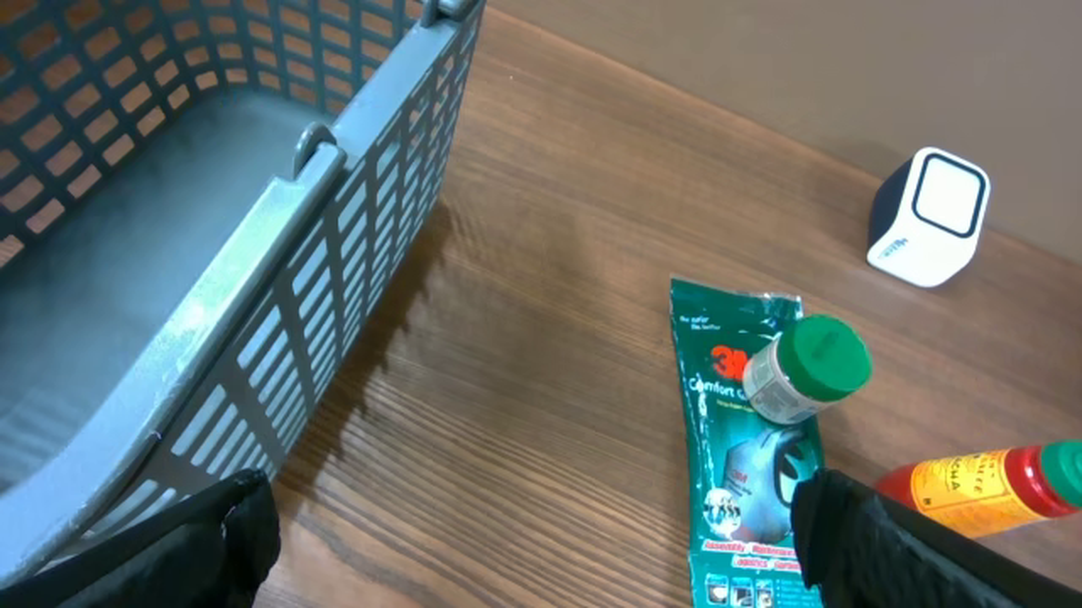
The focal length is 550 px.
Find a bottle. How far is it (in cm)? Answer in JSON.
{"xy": [986, 492], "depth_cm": 36.1}
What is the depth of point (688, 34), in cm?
63.9
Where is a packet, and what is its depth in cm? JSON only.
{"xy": [753, 455], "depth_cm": 44.9}
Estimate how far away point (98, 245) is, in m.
0.418
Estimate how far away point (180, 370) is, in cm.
16.3
